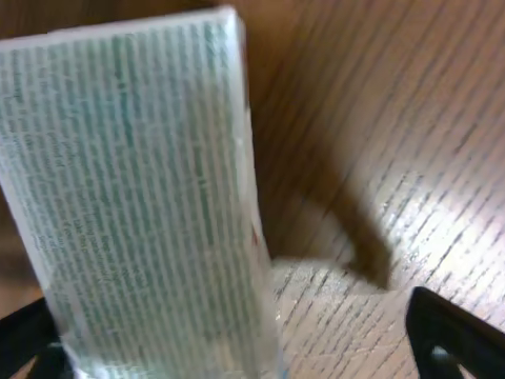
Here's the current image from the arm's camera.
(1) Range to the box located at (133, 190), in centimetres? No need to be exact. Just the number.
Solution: 7
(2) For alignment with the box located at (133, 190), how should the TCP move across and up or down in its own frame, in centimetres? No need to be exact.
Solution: 2 left, 4 up
